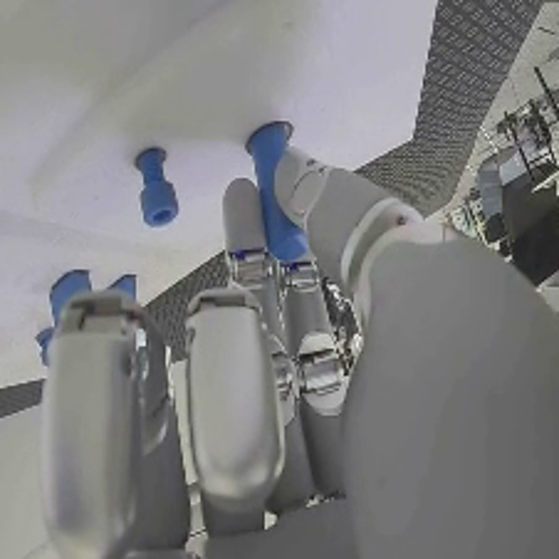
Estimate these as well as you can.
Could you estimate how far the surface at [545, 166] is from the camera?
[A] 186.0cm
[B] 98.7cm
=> A
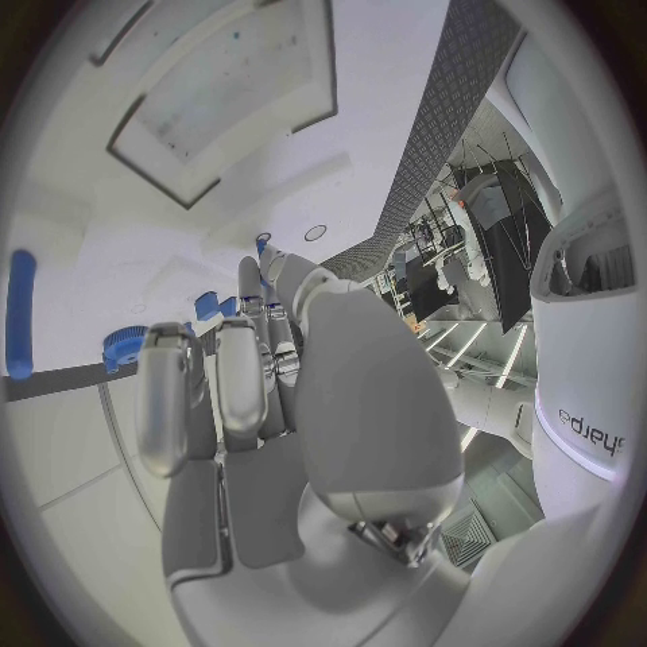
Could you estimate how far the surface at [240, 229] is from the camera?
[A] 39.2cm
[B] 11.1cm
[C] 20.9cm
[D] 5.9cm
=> B
